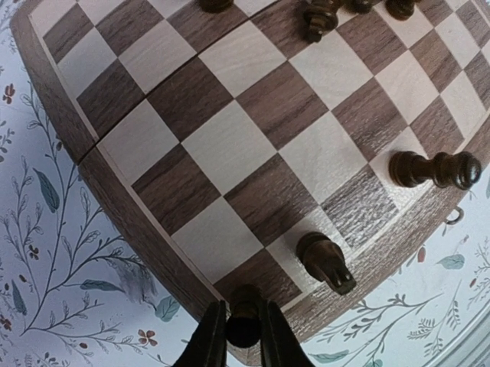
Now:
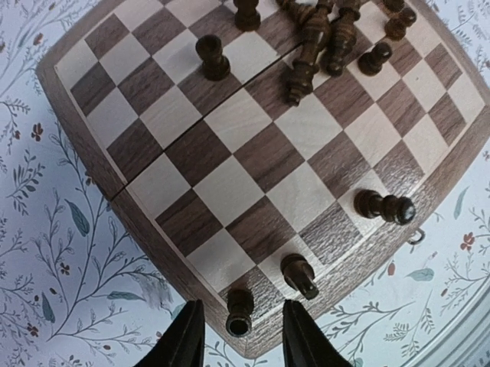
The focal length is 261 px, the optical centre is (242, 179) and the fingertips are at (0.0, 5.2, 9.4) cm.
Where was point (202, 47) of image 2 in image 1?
out of view
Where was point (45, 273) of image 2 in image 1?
[14, 257]
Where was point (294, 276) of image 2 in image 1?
[322, 261]
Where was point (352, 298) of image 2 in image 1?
[377, 290]
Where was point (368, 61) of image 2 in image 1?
[399, 1]
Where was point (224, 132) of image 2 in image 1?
[224, 72]
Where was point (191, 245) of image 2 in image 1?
[178, 219]
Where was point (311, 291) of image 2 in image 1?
[347, 283]
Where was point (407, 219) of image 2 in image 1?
[472, 181]
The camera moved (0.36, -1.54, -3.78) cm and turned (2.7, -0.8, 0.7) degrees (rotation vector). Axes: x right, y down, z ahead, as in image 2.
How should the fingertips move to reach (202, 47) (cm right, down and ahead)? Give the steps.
Match in image 1: out of view, so can't triangulate
Depth ≈ 11.9 cm
Right of the camera ≈ -2.0 cm
Down from the camera ≈ -6.7 cm
Offset = (right, down, depth) - fingertips = (-2.0, -6.7, 11.9) - (0.0, 5.2, 9.4) = (-2.0, -11.9, 2.5) cm
Between the fingers? no
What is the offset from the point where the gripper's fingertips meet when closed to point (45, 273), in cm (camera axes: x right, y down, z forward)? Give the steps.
Match in image 1: (14, 257)
Lens distortion: too large to triangulate
Depth ≈ 18.2 cm
Right of the camera ≈ -18.1 cm
Down from the camera ≈ 8.6 cm
Offset = (right, down, depth) - fingertips = (-18.1, 8.6, 18.2) - (0.0, 5.2, 9.4) = (-18.1, 3.4, 8.8) cm
Between the fingers? no
